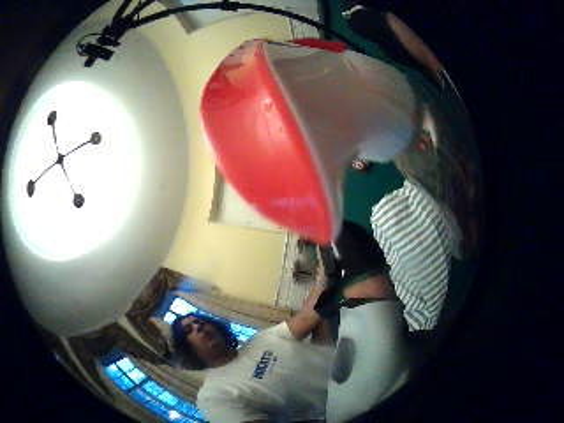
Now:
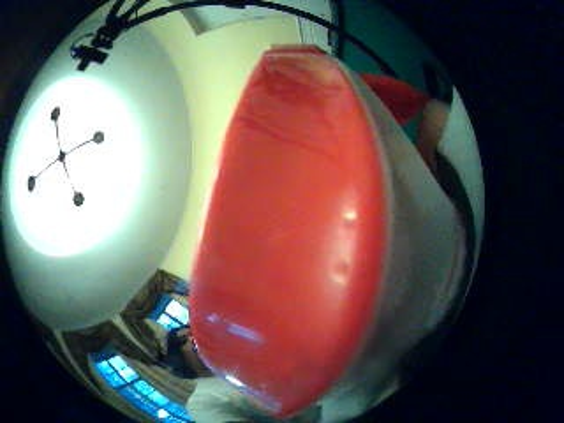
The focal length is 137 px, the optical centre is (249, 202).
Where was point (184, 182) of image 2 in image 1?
[182, 180]
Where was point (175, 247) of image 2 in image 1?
[177, 246]
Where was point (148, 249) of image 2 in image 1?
[150, 249]
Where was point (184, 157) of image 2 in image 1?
[181, 156]
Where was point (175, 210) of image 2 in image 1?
[175, 209]
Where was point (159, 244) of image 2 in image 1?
[161, 243]
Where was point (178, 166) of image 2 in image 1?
[176, 165]
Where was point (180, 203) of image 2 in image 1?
[180, 202]
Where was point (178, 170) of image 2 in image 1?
[176, 168]
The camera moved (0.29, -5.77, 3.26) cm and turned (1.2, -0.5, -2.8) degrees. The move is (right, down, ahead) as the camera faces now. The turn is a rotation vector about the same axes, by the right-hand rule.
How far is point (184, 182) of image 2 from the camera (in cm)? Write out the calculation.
Same point in image 1: (182, 180)
Lens distortion: small
With the camera's turn undone = (182, 180) rotated by (-1.2, 0.5, 2.8) degrees = (185, 180)
Disparity in y = 180 - 182 = -2 px, too small to triangulate
Estimated depth ≈ 337.9 cm
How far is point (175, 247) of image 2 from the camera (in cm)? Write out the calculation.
Same point in image 1: (177, 246)
Lens distortion: too large to triangulate
Estimated depth ≈ 307.9 cm
